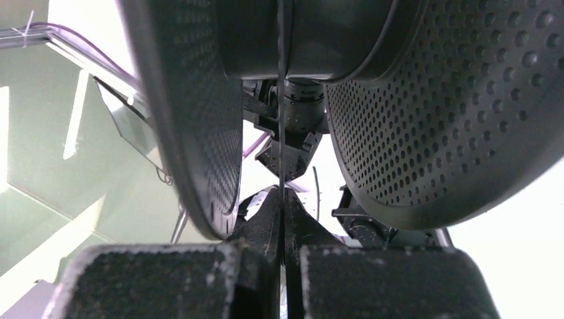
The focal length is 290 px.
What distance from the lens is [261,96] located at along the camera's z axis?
1.027 feet

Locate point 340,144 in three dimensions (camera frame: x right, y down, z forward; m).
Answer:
(0.031, -0.009, 0.159)

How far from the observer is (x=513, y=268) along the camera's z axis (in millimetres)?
306

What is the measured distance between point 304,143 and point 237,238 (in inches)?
10.14

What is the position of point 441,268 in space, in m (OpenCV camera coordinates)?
(0.018, 0.012, 0.032)

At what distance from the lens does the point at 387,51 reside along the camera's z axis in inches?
4.12

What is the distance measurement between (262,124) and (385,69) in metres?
0.233

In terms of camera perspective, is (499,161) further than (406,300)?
Yes

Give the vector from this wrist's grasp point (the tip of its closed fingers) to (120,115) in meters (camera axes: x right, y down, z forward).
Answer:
(-0.456, -0.144, 0.643)

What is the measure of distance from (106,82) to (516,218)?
2.910 feet

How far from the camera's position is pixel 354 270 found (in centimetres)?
3.2

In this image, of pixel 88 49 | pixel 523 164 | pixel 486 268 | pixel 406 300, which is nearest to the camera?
pixel 406 300

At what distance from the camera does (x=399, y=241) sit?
0.403 metres

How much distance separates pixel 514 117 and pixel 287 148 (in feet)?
0.885

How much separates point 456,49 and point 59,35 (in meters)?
0.986

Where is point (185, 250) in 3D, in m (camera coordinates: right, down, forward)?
(-0.012, 0.011, 0.034)

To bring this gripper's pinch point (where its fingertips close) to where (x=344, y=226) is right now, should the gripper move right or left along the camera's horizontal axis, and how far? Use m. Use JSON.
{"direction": "right", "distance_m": 0.084}

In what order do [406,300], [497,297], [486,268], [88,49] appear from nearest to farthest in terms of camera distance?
[406,300] → [497,297] → [486,268] → [88,49]

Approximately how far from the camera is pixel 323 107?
0.990 feet

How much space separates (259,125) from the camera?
335 millimetres

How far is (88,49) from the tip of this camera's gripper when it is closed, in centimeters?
86.9

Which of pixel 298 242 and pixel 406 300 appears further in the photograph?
pixel 298 242

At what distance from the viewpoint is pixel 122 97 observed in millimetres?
736

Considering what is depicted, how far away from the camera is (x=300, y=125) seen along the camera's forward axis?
0.315m

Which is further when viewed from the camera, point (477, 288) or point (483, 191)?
point (483, 191)

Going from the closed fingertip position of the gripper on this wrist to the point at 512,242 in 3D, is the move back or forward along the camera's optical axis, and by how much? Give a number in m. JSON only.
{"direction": "forward", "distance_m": 0.174}
